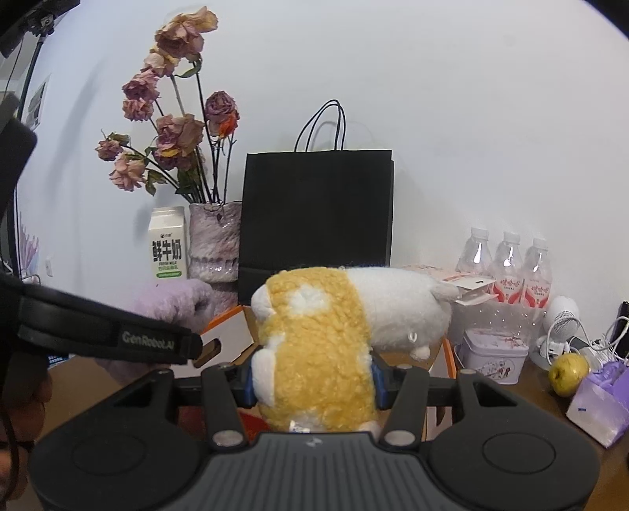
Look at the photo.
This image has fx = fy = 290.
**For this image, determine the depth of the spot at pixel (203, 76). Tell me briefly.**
Relative to the camera, the spot at pixel (203, 76) sits at a depth of 55.0 centimeters.

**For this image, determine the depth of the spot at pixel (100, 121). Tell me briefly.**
Relative to the camera, the spot at pixel (100, 121) sits at a depth of 70.6 centimeters.

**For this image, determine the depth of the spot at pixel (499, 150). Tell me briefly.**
Relative to the camera, the spot at pixel (499, 150) sits at a depth of 40.9 centimeters.

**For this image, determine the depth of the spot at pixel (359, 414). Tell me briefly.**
Relative to the camera, the spot at pixel (359, 414) sits at a depth of 9.7 centimeters.

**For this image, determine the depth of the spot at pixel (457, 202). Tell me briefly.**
Relative to the camera, the spot at pixel (457, 202) sits at a depth of 46.2 centimeters.

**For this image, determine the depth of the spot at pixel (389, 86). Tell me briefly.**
Relative to the camera, the spot at pixel (389, 86) sits at a depth of 44.4 centimeters.

